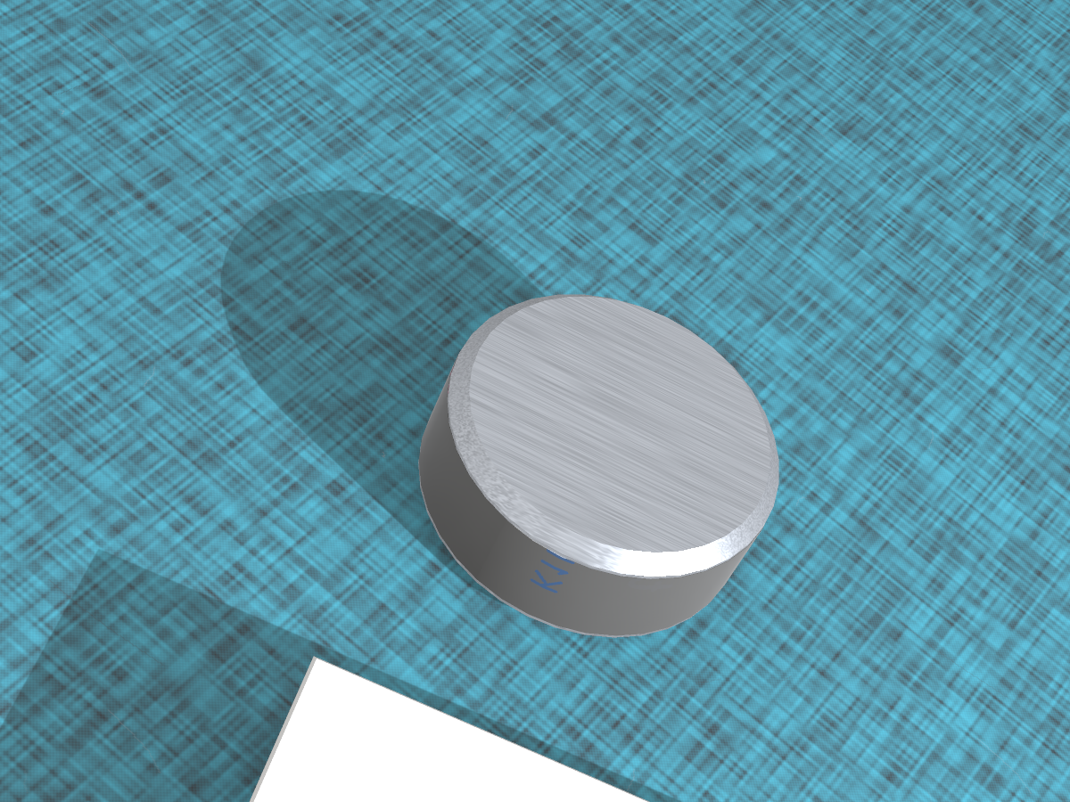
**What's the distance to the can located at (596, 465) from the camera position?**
Approx. 0.531 m

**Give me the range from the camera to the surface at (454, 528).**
Approx. 0.536 m

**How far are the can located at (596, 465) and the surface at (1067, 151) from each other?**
Approx. 0.263 m

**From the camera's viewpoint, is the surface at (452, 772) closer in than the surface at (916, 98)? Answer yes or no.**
Yes

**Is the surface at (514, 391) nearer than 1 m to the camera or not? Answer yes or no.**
Yes

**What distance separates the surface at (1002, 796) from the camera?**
Approx. 0.553 m

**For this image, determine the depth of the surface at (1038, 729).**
Approx. 0.569 m

